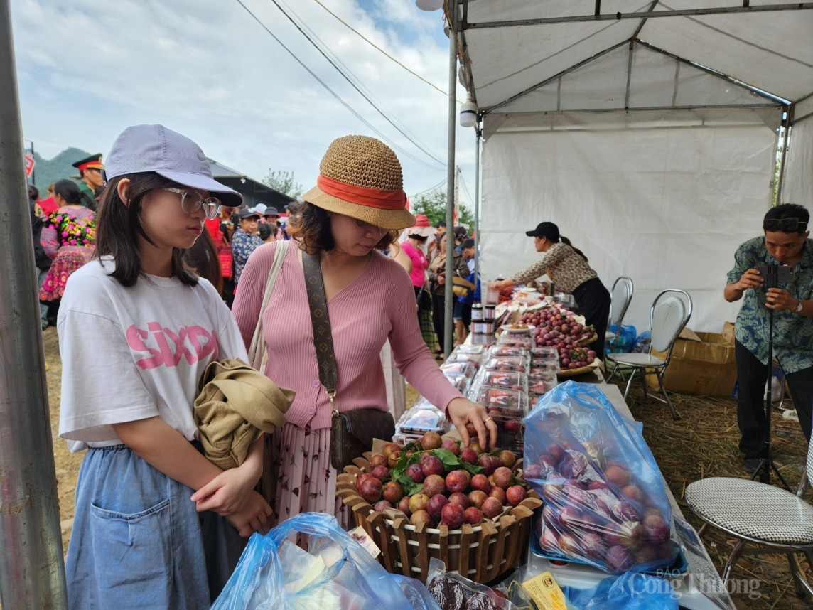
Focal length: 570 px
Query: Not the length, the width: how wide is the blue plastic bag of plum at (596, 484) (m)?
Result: 0.23 metres
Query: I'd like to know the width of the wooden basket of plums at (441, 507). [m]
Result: 0.35 metres
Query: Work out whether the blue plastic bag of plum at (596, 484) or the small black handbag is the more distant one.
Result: The small black handbag
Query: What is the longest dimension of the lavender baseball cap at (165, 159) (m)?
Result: 0.25 metres
